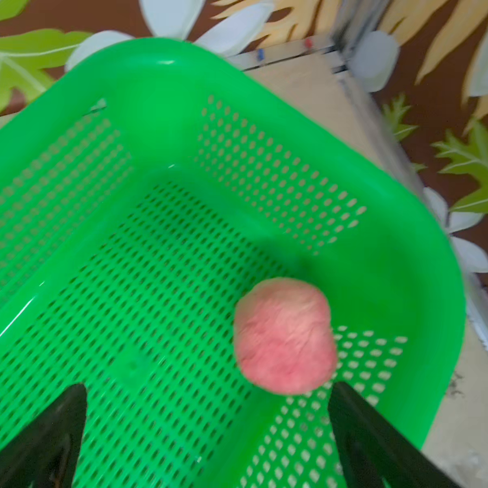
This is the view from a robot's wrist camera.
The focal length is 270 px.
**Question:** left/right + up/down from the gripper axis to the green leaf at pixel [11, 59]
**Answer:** 7.2 in to the left and 4.6 in up

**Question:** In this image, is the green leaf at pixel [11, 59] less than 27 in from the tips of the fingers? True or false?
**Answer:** True

